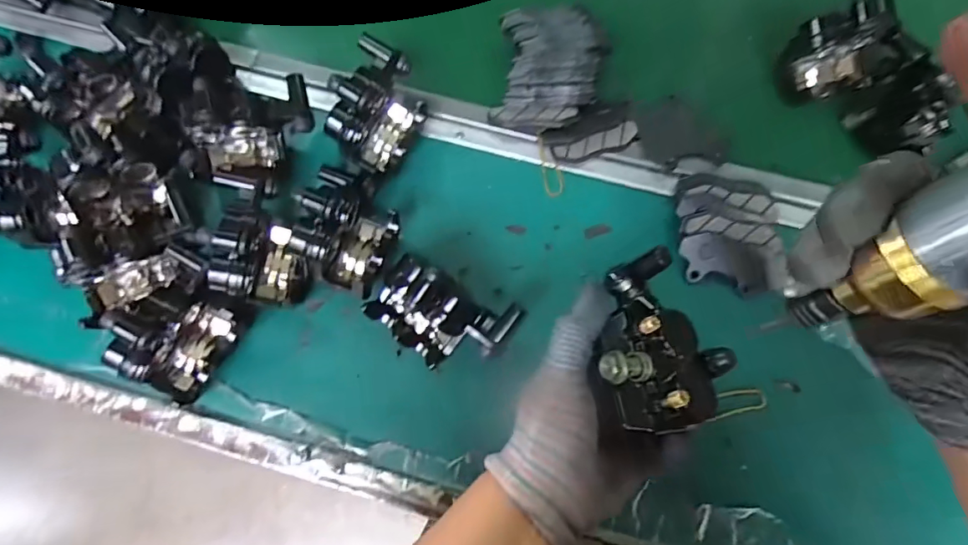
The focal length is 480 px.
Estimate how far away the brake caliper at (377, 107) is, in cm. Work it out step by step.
Edges: (407, 61), (342, 150)
Real span ≈ 8.6 cm
Span in pixels = √((407 - 342)² + (150 - 61)²) = 110 px
Depth = focal length · real span / span in pixels = 480 · 8.6 / 110 = 37.5 cm
